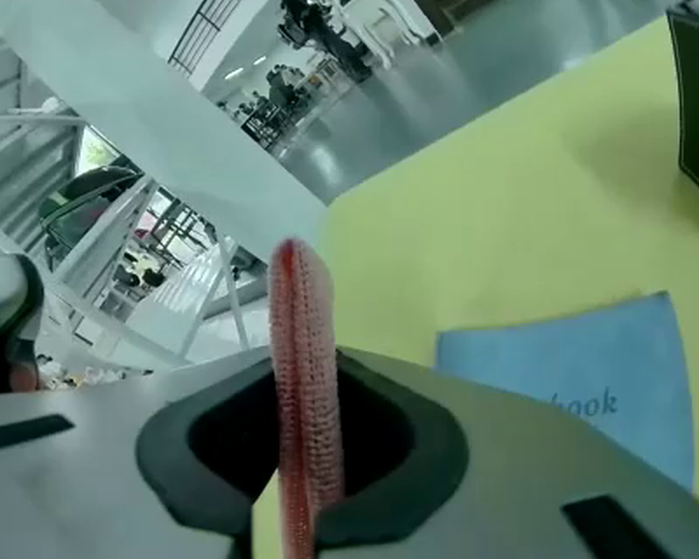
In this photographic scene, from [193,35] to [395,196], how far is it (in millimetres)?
6790

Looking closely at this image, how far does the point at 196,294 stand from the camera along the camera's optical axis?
0.881 metres

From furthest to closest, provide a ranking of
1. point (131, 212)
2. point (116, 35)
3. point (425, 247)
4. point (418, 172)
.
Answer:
1. point (131, 212)
2. point (116, 35)
3. point (418, 172)
4. point (425, 247)

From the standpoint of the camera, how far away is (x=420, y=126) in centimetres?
112.9

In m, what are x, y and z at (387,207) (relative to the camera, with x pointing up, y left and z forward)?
(0.089, -0.049, 0.326)

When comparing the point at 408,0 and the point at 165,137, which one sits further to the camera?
the point at 408,0

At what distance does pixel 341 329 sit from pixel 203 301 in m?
0.688

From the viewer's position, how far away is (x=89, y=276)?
91.1 centimetres

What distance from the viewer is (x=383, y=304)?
254 millimetres

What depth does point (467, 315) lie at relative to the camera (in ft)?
0.642

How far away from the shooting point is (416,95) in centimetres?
133.0

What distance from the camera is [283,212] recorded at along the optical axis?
0.829 meters

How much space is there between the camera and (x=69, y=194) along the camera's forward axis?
554 millimetres

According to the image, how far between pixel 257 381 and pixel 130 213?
4.051ft

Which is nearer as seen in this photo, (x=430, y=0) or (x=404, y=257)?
(x=404, y=257)

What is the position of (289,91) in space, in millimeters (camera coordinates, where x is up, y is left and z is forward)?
(3364, 1028, 3925)

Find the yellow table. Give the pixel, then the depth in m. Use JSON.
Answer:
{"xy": [518, 165], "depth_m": 0.217}

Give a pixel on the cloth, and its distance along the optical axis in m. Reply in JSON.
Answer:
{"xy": [303, 338], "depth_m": 0.087}

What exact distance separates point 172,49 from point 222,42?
1374 millimetres
